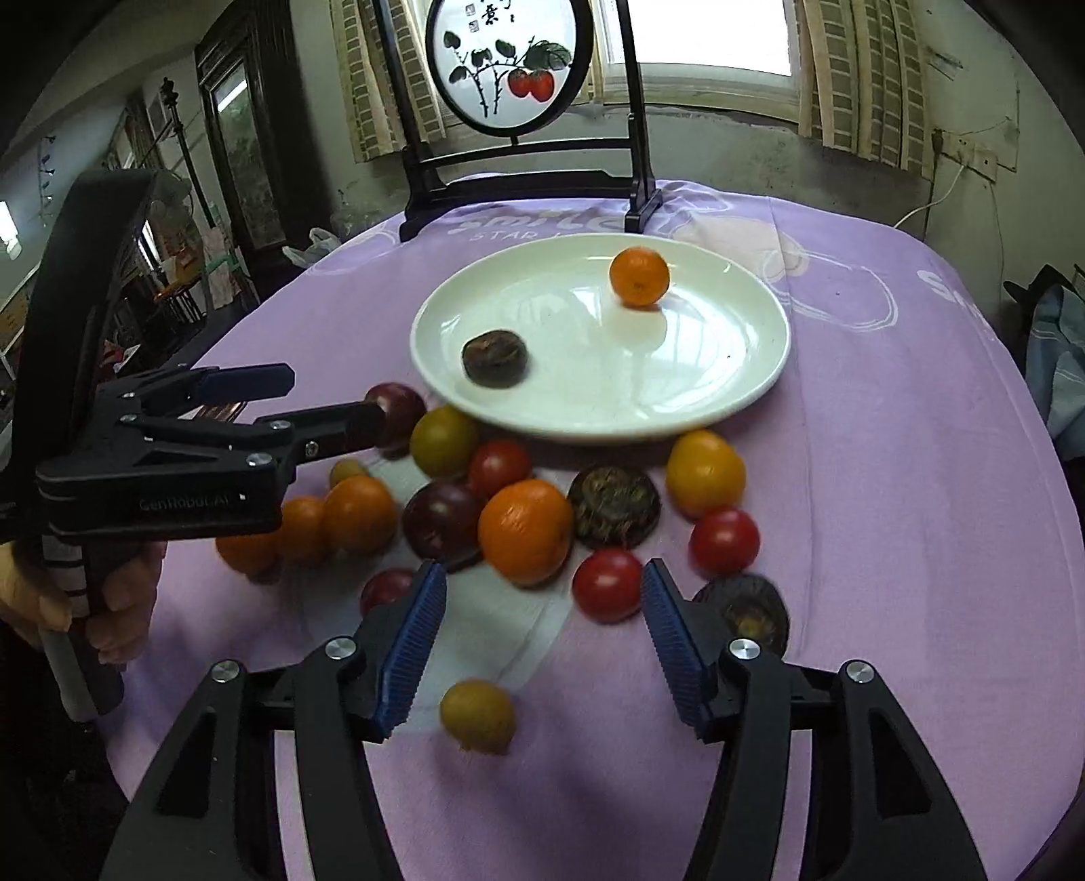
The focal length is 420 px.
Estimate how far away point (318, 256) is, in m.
1.08
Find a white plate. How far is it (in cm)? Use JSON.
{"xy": [713, 379], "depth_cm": 24.0}
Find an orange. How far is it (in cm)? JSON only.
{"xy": [637, 276], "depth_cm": 28.4}
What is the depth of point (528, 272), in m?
0.34
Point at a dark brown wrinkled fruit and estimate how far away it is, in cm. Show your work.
Location: (494, 356)
Edges: (465, 370), (527, 349)
Size in pixels = √((527 - 465)² + (370 - 349)²) = 65 px
Physical size ≈ 4.0 cm
Depth = focal length · physical size / size in pixels = 420 · 4.0 / 65 = 25.8 cm
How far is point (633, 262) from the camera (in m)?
0.28
